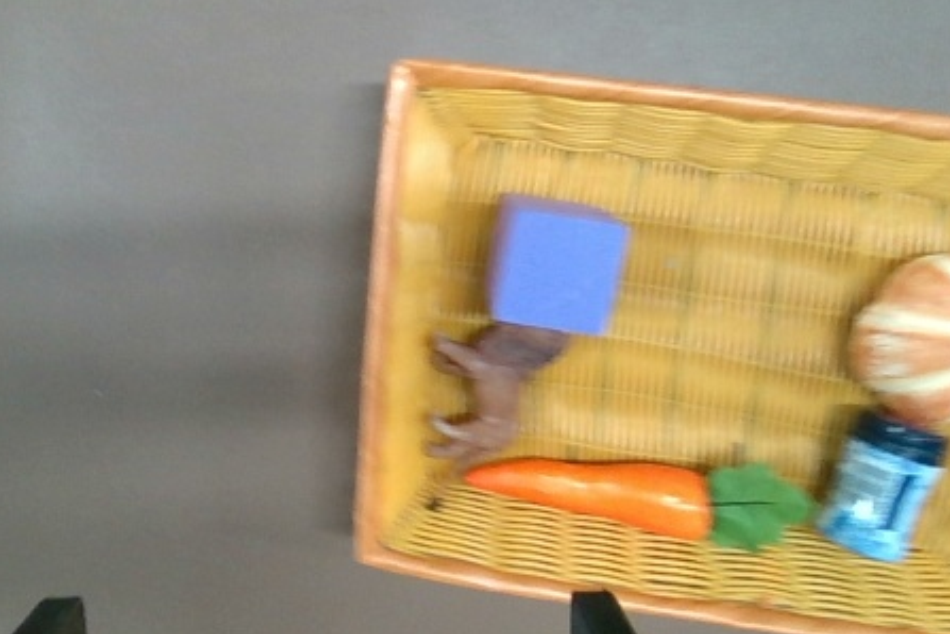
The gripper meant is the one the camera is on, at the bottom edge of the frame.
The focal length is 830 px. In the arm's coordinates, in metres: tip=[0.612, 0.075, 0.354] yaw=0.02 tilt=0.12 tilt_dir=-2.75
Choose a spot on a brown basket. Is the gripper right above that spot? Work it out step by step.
Brown basket: at (772, 211)
Spot straight below the gripper: (425, 318)
Offset right in the image ~ 0.201 m
Offset up in the image ~ 0.060 m
Image right, in the arm's axes = (cos(yaw), sin(yaw)) = (cos(0.02), sin(0.02)) = (1.000, 0.020)
Image up, in the arm's axes = (-sin(yaw), cos(yaw)) = (-0.020, 1.000)
Move = offset right * image right + offset up * image up = 0.201 * (1.000, 0.020) + 0.060 * (-0.020, 1.000) = (0.200, 0.064) m
Target = tip + move = (0.612, 0.075) + (0.200, 0.064) = (0.812, 0.139) m
Length of the move = sqrt(0.200**2 + 0.064**2) = 0.210 m
Lined up (within 0.02 m)? 0.210 >= 0.02, so no
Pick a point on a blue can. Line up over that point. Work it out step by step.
Blue can: at (889, 466)
Spot straight below the gripper: (425, 318)
Offset right in the image ~ 0.258 m
Offset up in the image ~ -0.080 m
Image right, in the arm's axes = (cos(yaw), sin(yaw)) = (cos(0.02), sin(0.02)) = (1.000, 0.020)
Image up, in the arm's axes = (-sin(yaw), cos(yaw)) = (-0.020, 1.000)
Move = offset right * image right + offset up * image up = 0.258 * (1.000, 0.020) + (-0.080) * (-0.020, 1.000) = (0.260, -0.075) m
Target = tip + move = (0.612, 0.075) + (0.260, -0.075) = (0.872, 0.000) m
Length of the move = sqrt(0.260**2 + (-0.075)**2) = 0.271 m
Lined up already (within 0.02 m)? 0.271 >= 0.02, so no
